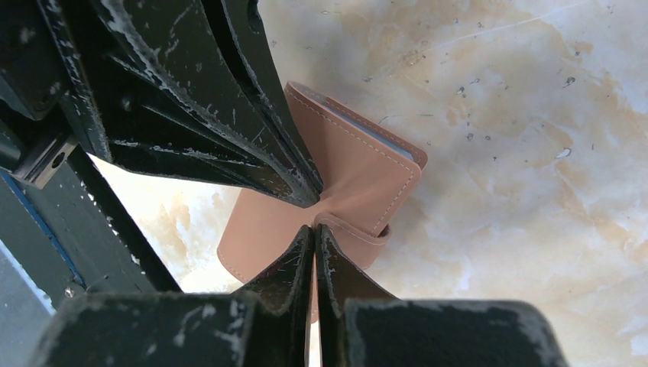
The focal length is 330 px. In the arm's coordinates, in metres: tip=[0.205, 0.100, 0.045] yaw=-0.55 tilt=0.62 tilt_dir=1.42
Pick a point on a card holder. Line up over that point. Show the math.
Card holder: pixel (370, 164)
Spot straight below the gripper: (333, 205)
Gap right in the image ≈ 0.023 m
Gap up in the image ≈ 0.030 m
Image right, in the arm's axes = (cos(yaw), sin(yaw)) = (cos(-0.55), sin(-0.55)) = (0.853, -0.523)
Image up, in the arm's axes = (-sin(yaw), cos(yaw)) = (0.523, 0.853)
Move = gap right × image right + gap up × image up = 0.023 × (0.853, -0.523) + 0.030 × (0.523, 0.853) = (0.035, 0.014) m
New position = tip + move = (0.205, 0.100) + (0.035, 0.014) = (0.240, 0.114) m
Length of the move = √(0.035² + 0.014²) = 0.038 m
Lined up already (within 0.02 m)? 0.038 ≥ 0.02, so no
